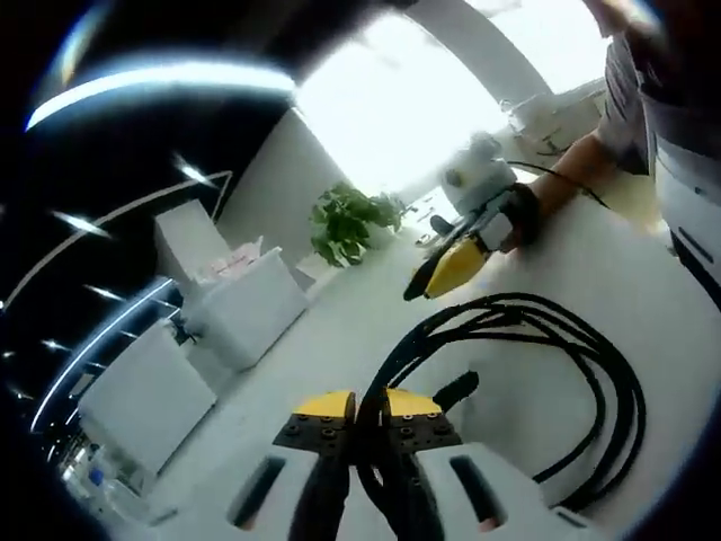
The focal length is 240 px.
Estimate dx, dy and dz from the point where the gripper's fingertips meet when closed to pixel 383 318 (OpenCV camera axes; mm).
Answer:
(24, 14, 228)

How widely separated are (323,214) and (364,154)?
178.1 centimetres

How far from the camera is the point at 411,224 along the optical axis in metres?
0.925

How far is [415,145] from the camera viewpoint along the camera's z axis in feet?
6.978

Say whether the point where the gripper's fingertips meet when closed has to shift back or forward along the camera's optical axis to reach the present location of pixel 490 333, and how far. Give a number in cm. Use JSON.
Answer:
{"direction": "forward", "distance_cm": 4.7}

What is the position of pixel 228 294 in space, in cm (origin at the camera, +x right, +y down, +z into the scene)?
(-40.3, 5.6, 59.3)

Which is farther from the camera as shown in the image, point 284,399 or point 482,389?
point 284,399

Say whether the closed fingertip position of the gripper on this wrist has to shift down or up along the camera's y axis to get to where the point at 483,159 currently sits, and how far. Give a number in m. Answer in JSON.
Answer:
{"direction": "up", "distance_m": 0.160}

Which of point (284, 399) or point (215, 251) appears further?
point (215, 251)

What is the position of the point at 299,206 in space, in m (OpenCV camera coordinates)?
(-0.902, -0.878, 2.884)

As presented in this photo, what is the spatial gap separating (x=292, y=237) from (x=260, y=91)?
1993 millimetres

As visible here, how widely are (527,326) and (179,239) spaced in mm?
3145

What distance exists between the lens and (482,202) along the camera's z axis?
0.209m

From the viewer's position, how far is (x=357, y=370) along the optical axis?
268 mm

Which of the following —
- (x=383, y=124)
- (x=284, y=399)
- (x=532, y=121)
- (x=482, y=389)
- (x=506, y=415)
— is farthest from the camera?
(x=383, y=124)

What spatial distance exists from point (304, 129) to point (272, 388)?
2836 millimetres

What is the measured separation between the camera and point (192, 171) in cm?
215.6

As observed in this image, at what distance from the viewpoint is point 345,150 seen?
2387 millimetres

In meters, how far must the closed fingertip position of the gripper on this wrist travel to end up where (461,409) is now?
0.076

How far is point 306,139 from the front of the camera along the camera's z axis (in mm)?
2419

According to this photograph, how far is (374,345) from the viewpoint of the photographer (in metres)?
0.296

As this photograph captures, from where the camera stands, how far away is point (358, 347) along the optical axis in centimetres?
31.7

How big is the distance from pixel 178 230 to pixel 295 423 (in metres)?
3.160

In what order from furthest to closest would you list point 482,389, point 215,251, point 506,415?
point 215,251 > point 482,389 > point 506,415

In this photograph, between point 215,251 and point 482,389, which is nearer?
point 482,389

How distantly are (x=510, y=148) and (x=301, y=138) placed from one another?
2336 mm

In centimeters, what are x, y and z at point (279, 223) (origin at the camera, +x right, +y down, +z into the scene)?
(-124.7, -71.7, 311.0)
